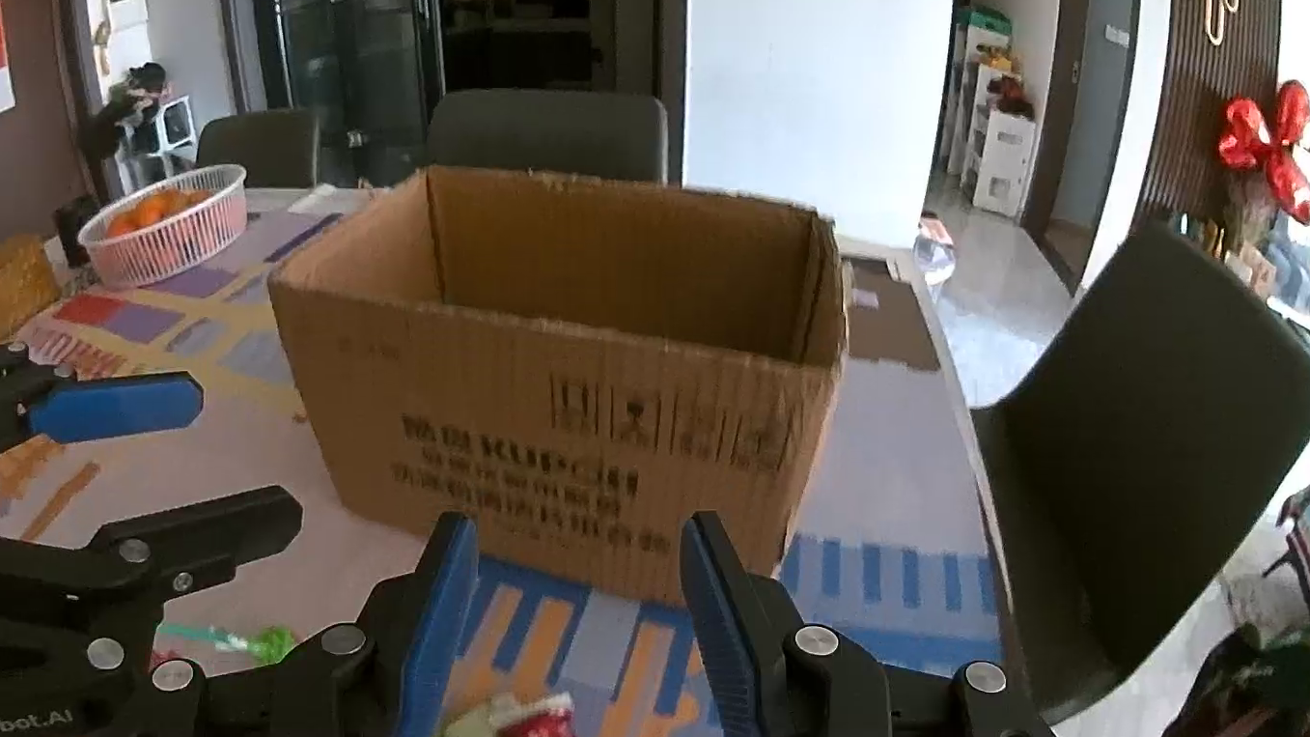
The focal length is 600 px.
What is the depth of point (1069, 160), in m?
2.314
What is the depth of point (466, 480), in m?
0.254
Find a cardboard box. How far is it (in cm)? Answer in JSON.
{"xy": [571, 361], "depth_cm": 19.3}
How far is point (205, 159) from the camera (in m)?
0.930
